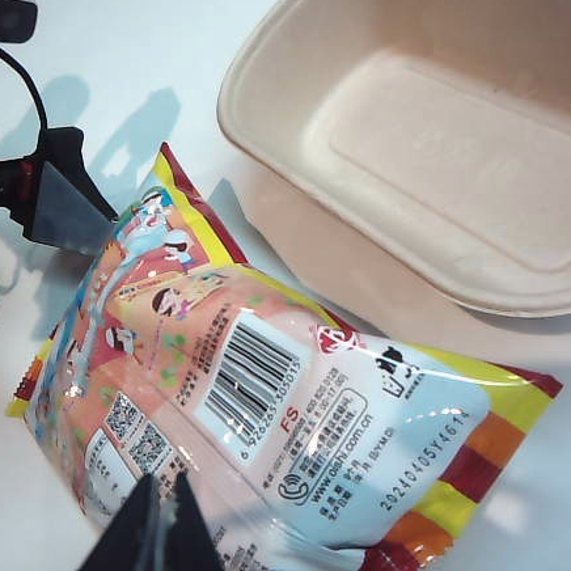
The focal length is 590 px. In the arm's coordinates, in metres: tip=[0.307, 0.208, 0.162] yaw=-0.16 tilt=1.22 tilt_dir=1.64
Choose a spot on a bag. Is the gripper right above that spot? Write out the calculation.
Bag: pixel (252, 402)
Where the gripper would land: (338, 553)
Gap right in the image: about -0.016 m
Gap up in the image: about 0.035 m
Image right, in the arm's axes = (cos(yaw), sin(yaw)) = (cos(-0.16), sin(-0.16)) = (0.987, -0.159)
Image up, in the arm's axes = (-sin(yaw), cos(yaw)) = (0.159, 0.987)
Move = gap right * image right + gap up * image up = -0.016 * (0.987, -0.159) + 0.035 * (0.159, 0.987) = (-0.010, 0.037) m
Target = tip + move = (0.307, 0.208) + (-0.010, 0.037) = (0.297, 0.245) m
Length of the move = sqrt((-0.010)^2 + 0.037^2) = 0.038 m
Lined up (within 0.02 m)? 0.038 >= 0.02, so no
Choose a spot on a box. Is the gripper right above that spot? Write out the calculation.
Box: pixel (422, 113)
Where the gripper would land: (338, 553)
Gap right in the image: about 0.037 m
Gap up in the image: about 0.171 m
Image right, in the arm's axes = (cos(yaw), sin(yaw)) = (cos(-0.16), sin(-0.16)) = (0.987, -0.159)
Image up, in the arm's axes = (-sin(yaw), cos(yaw)) = (0.159, 0.987)
Move = gap right * image right + gap up * image up = 0.037 * (0.987, -0.159) + 0.171 * (0.159, 0.987) = (0.064, 0.163) m
Target = tip + move = (0.307, 0.208) + (0.064, 0.163) = (0.371, 0.371) m
Length of the move = sqrt(0.064^2 + 0.163^2) = 0.175 m
Lined up (within 0.02 m)? 0.175 >= 0.02, so no
